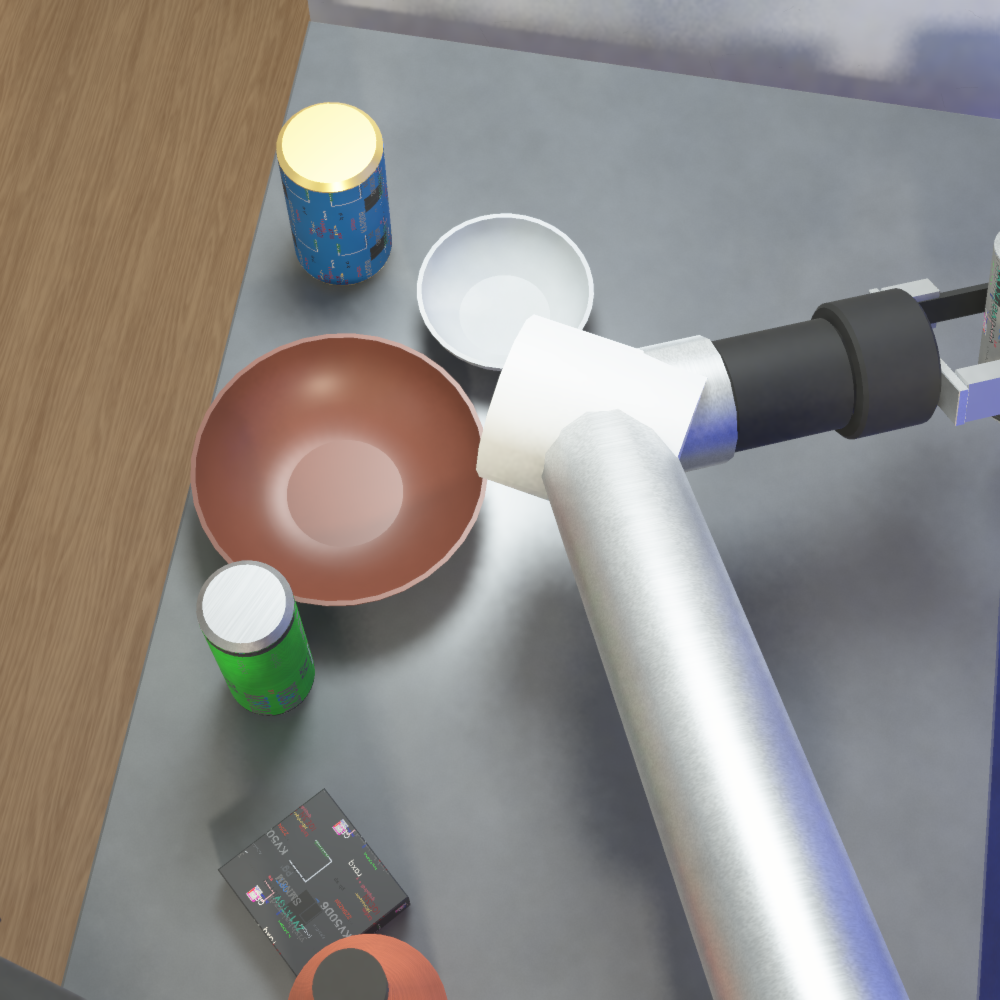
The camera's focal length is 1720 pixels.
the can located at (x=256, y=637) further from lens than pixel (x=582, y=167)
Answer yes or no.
no
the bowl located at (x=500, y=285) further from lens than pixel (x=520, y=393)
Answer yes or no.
yes
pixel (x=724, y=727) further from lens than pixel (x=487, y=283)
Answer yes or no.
no
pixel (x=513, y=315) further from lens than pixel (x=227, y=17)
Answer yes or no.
no
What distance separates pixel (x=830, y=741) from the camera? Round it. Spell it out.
one hundred four centimetres
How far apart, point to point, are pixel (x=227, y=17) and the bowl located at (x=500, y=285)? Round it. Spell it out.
one hundred twenty-eight centimetres
